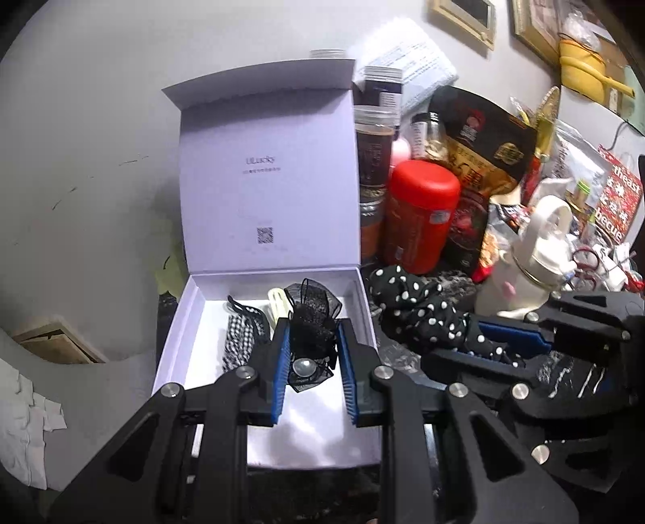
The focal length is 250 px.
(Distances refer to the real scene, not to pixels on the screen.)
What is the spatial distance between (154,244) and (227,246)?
244 millimetres

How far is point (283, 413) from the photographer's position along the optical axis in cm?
22.6

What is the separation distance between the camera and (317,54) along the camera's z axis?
0.279 metres

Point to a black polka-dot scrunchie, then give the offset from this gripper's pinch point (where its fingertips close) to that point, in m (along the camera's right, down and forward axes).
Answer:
[419,310], offset (0.045, -0.012, -0.033)

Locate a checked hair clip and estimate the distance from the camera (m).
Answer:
(238,339), 0.261 m

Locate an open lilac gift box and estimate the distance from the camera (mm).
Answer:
(202, 355), 275 mm

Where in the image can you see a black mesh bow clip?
[313, 319]

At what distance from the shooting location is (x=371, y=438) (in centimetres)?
20.0

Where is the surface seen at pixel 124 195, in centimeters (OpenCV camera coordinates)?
(-34.2, -11.2, 33.6)

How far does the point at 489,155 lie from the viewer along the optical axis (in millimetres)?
260

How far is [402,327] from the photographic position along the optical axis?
10.2 cm

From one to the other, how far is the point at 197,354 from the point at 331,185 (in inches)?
10.57

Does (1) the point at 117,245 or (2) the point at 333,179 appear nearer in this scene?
(2) the point at 333,179

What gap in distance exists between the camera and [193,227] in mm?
288

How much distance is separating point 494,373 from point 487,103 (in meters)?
0.350

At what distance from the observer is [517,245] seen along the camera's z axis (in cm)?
21.0

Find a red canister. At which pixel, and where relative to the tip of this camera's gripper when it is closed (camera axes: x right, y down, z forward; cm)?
(419, 214), offset (13.4, -9.1, 16.3)

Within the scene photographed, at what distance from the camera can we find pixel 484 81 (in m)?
0.358

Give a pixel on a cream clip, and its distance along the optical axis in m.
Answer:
[278,300], 0.296 m

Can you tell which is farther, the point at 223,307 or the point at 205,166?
the point at 223,307

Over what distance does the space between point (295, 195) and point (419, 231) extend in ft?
0.553

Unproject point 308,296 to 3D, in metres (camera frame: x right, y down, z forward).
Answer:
(-0.003, 0.020, 0.127)

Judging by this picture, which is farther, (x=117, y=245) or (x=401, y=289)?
(x=117, y=245)
